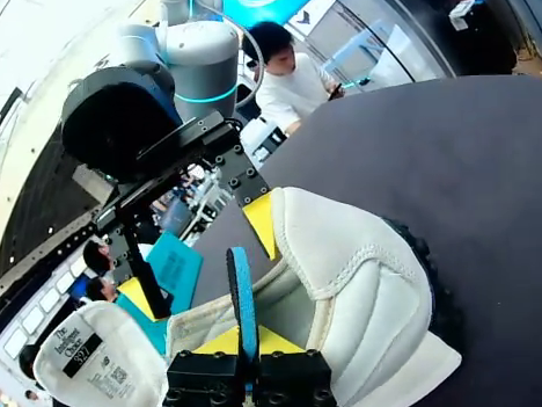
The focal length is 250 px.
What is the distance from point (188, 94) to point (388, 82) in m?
2.020

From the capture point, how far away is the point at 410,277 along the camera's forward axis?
81mm

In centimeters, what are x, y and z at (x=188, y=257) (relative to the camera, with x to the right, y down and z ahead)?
(-22.7, 14.7, 63.5)

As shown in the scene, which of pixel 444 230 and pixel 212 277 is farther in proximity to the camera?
pixel 212 277

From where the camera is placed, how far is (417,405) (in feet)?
0.260

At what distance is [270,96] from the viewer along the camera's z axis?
1148 millimetres

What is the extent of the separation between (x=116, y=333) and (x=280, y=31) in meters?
1.145

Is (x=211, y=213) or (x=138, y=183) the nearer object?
(x=138, y=183)

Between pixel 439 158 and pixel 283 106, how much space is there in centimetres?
103.8

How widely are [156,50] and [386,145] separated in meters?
0.312

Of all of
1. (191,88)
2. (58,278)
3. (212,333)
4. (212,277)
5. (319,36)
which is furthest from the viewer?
(58,278)

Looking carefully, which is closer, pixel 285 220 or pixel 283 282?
pixel 285 220

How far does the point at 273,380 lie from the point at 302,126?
0.853 metres

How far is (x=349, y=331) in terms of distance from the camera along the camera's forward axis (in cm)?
7.4

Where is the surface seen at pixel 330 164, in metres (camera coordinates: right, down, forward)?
(0.104, -0.070, 0.417)

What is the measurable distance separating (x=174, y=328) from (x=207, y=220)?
2266 mm

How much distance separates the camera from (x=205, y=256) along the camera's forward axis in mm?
670

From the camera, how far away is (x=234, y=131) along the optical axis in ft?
0.517

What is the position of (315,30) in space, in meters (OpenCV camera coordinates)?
(0.774, -2.822, 3.213)

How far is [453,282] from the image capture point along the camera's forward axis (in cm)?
12.0

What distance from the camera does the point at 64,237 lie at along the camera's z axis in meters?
5.221

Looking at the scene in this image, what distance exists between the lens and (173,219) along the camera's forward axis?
2178 mm

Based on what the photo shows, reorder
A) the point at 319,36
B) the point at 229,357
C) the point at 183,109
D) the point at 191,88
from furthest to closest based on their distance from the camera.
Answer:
the point at 319,36 → the point at 183,109 → the point at 191,88 → the point at 229,357
